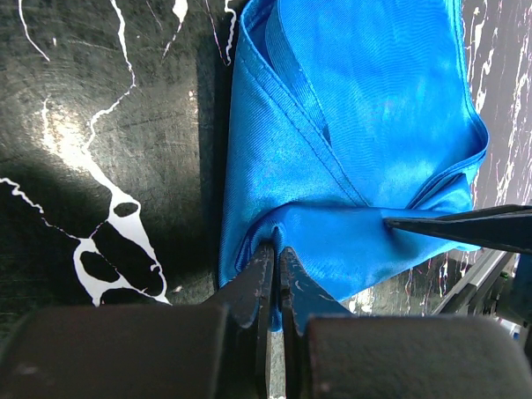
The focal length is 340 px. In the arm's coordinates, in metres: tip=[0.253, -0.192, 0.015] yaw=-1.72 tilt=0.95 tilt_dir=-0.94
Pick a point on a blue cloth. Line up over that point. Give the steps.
Blue cloth: at (357, 128)
Where the gripper would land: (264, 247)
Gap right in the picture ≈ 0.065 m
Gap up in the picture ≈ 0.052 m
Picture right, in the arm's axes = (cos(yaw), sin(yaw)) = (cos(-1.72), sin(-1.72)) = (-0.149, -0.989)
Picture up, in the arm's axes = (-sin(yaw), cos(yaw)) = (0.989, -0.149)
Move = gap right × picture right + gap up × picture up = 0.065 × (-0.149, -0.989) + 0.052 × (0.989, -0.149) = (0.042, -0.072) m
New position = tip + move = (0.253, -0.192) + (0.042, -0.072) = (0.295, -0.264) m
Distance to move = √(0.042² + (-0.072)²) = 0.083 m
Lined up already (within 0.02 m)? 0.083 ≥ 0.02, so no
